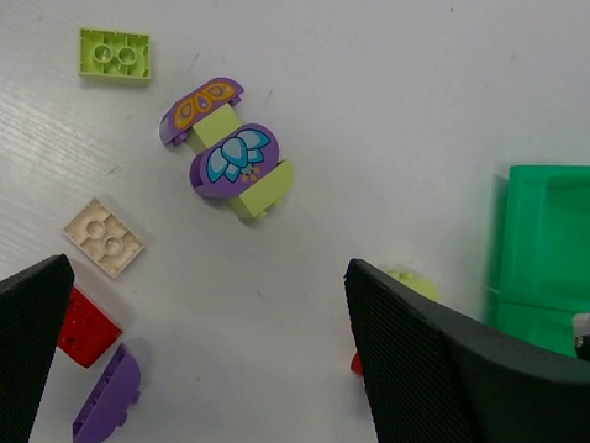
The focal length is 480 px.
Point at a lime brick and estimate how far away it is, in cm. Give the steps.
Pixel: (115, 54)
Edge pixels: (80, 53), (150, 59)
Size in the image = sqrt((150 - 80)^2 + (59 - 53)^2) = 70 px
Physical size ≈ 4.7 cm
Depth = focal length * physical size / size in the image = 480 * 4.7 / 70 = 32.2 cm
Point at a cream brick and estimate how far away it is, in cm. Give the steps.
Pixel: (103, 237)
Edge pixels: (78, 214), (129, 262)
Size in the image = sqrt((129 - 78)^2 + (262 - 214)^2) = 70 px
Physical size ≈ 4.6 cm
Depth = focal length * physical size / size in the image = 480 * 4.6 / 70 = 31.5 cm
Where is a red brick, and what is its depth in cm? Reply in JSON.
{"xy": [89, 327], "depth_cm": 29.3}
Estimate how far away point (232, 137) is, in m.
0.336
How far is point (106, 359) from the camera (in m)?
0.333
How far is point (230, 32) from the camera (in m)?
0.373
